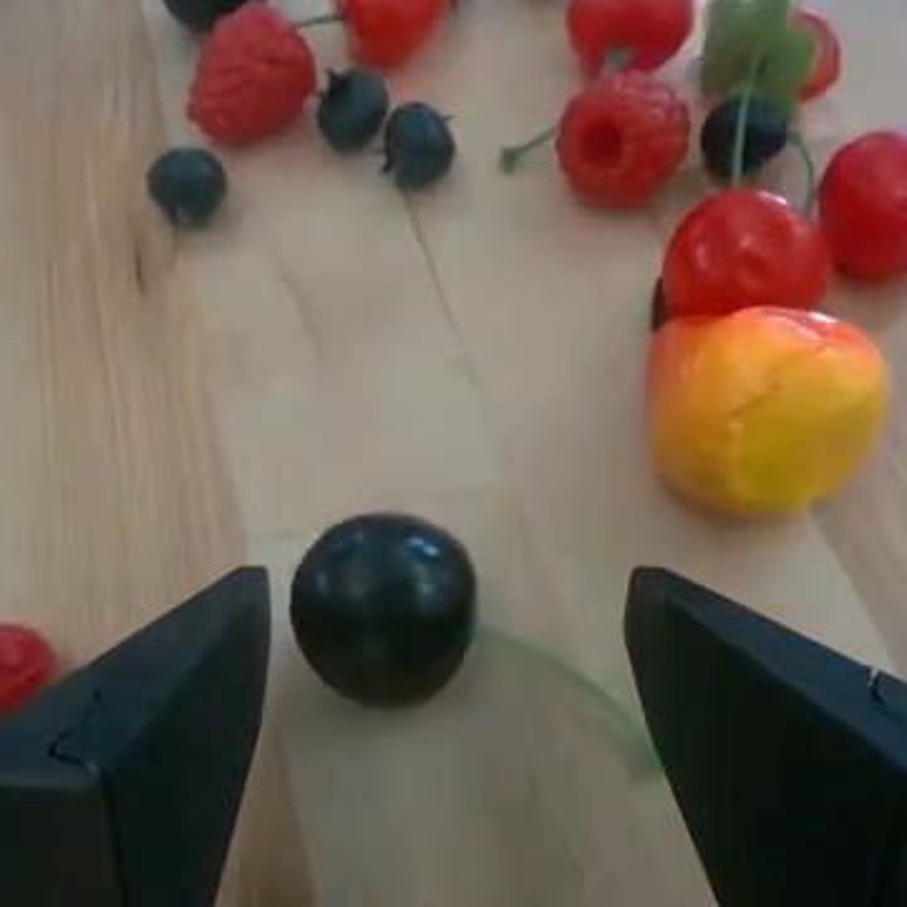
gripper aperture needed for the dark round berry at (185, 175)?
1.4 cm
